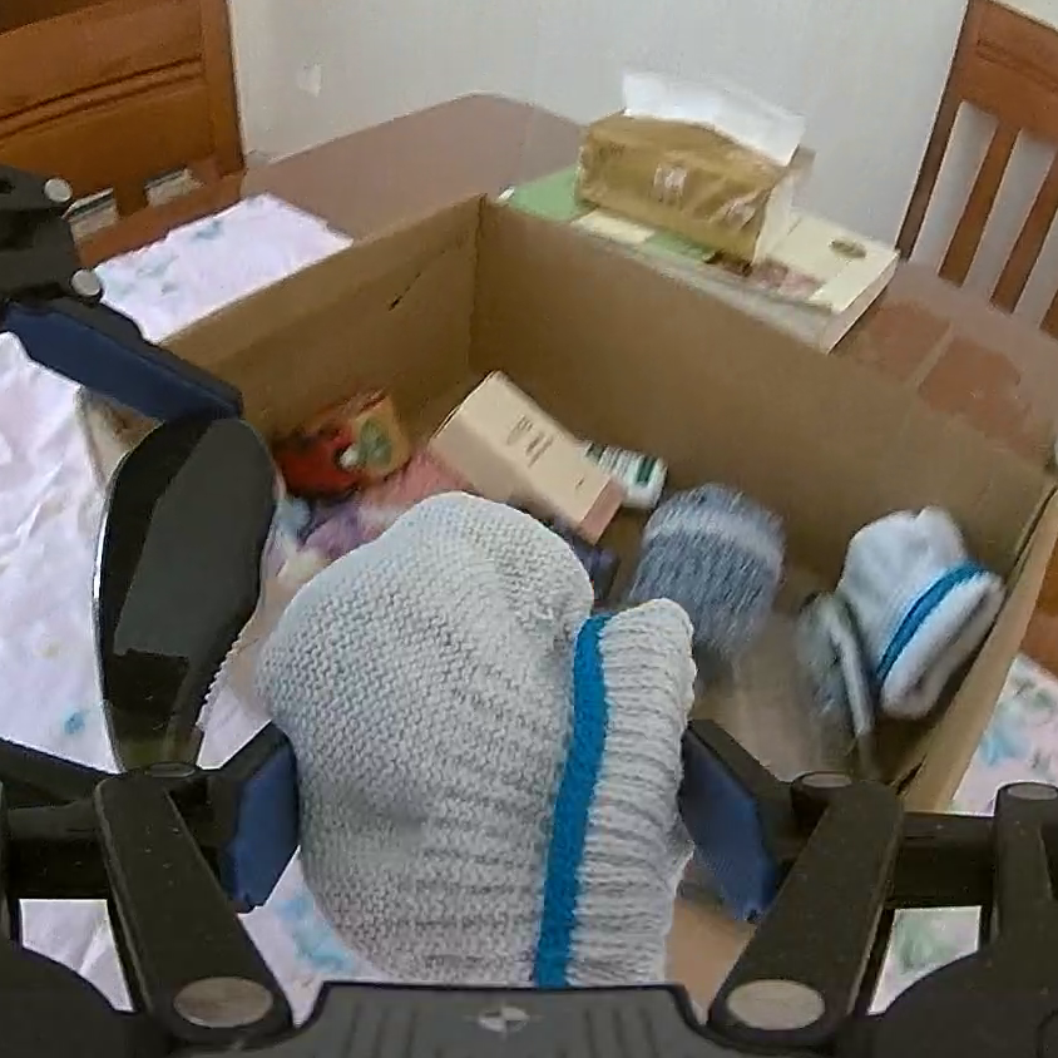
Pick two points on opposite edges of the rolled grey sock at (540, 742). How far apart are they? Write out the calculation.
True size ≈ 5.0 cm
Opposite edges: (284, 735), (680, 746)
Size in the image = √((680 - 284)² + (746 - 735)²) = 396 px
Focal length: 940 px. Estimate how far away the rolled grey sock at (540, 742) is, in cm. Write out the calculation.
Depth = focal length · true size / size in the image = 940 · 5.0 / 396 = 11.9 cm
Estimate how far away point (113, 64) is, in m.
0.620
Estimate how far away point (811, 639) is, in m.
0.334
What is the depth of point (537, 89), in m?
1.554
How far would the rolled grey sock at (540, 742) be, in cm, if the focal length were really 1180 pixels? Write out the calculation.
Depth = focal length · true size / size in the image = 1180 · 5.0 / 396 = 14.9 cm
